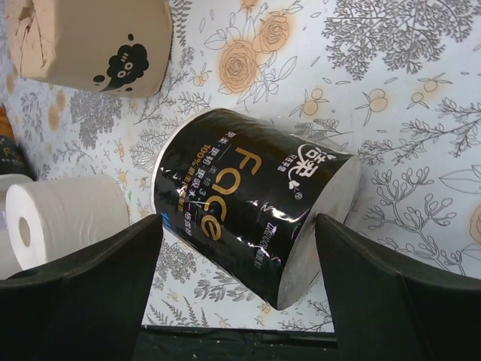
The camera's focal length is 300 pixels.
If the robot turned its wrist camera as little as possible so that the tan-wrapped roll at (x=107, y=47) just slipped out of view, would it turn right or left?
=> right
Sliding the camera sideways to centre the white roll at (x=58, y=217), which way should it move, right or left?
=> left
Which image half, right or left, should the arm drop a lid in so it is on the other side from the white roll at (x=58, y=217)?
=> right
